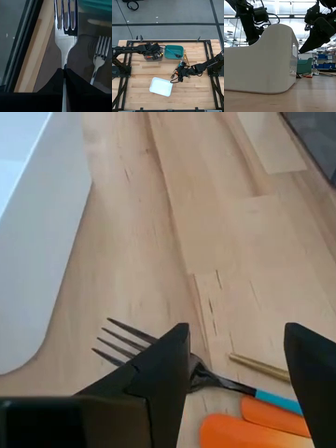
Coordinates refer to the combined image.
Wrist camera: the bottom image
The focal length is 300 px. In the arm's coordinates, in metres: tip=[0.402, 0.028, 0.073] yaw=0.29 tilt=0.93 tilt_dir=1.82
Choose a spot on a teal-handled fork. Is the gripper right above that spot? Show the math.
Teal-handled fork: at (201, 377)
Spot straight below the gripper: (225, 387)
Offset right in the picture ≈ -0.014 m
Offset up in the picture ≈ 0.005 m
Picture right, in the arm's axes = (cos(yaw), sin(yaw)) = (cos(0.29), sin(0.29)) = (0.958, 0.286)
Picture up, in the arm's axes = (-sin(yaw), cos(yaw)) = (-0.286, 0.958)
Move = offset right × picture right + offset up × picture up = -0.014 × (0.958, 0.286) + 0.005 × (-0.286, 0.958) = (-0.015, 0.001) m
Target = tip + move = (0.402, 0.028) + (-0.015, 0.001) = (0.387, 0.029) m
Distance to move = √((-0.015)² + 0.001²) = 0.015 m
Lined up (within 0.02 m)? 0.015 < 0.02, so yes
